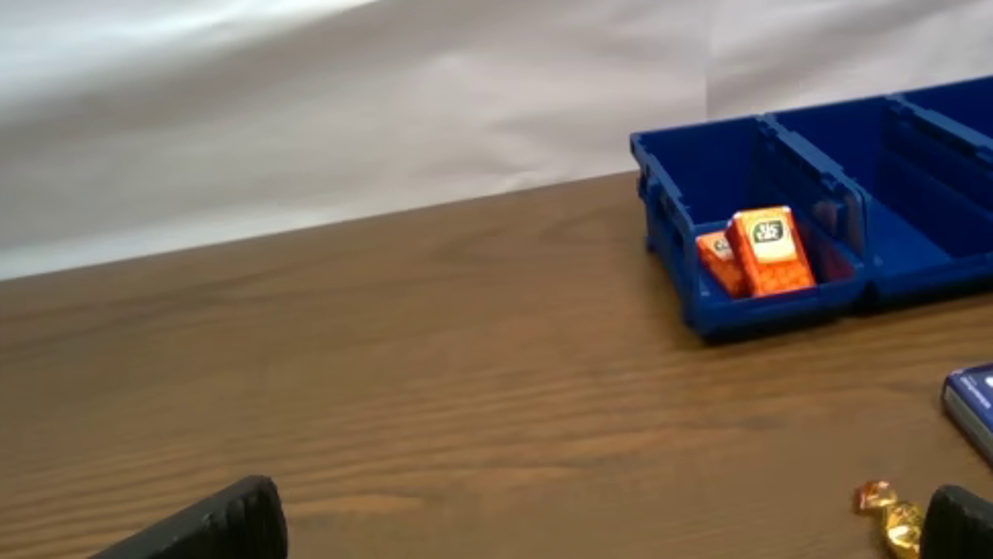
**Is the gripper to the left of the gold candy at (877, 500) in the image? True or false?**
true

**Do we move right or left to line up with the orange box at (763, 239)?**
right

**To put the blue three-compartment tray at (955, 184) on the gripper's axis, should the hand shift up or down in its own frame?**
down

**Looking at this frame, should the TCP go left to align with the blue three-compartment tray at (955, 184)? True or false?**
false

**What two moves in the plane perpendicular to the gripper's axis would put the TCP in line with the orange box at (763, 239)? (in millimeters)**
right: 84 millimeters / down: 81 millimeters

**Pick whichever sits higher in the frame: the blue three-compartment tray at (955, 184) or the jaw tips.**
the blue three-compartment tray at (955, 184)

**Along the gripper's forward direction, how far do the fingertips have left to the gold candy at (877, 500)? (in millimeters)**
~146 millimeters

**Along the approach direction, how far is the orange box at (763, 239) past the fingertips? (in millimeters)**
~299 millimeters

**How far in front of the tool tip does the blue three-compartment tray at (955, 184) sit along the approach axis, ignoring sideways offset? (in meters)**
~0.352 meters

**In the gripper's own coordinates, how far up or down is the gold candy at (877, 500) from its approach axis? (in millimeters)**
down: 136 millimeters

